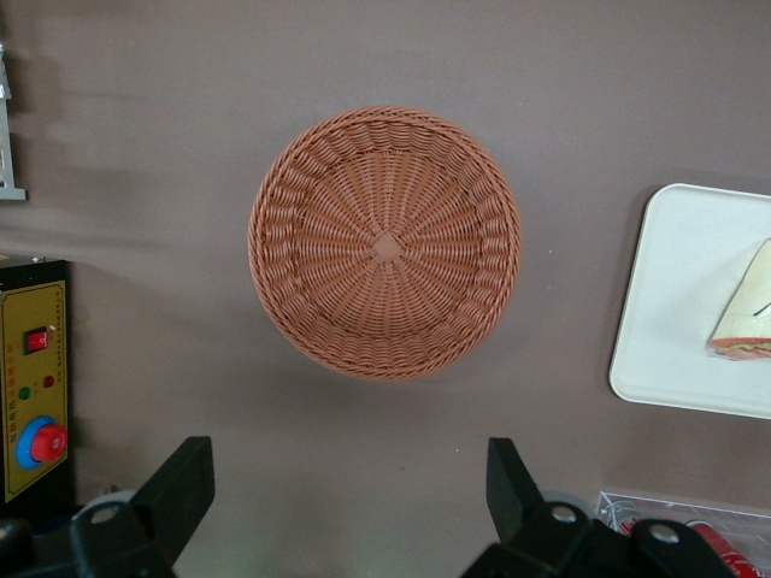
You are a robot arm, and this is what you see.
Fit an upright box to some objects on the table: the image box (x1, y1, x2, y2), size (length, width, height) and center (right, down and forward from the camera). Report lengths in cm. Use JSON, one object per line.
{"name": "round wicker basket", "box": [248, 106, 520, 381], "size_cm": [28.2, 28.2, 6.1], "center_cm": [-0.3, -4.9, 52.5]}

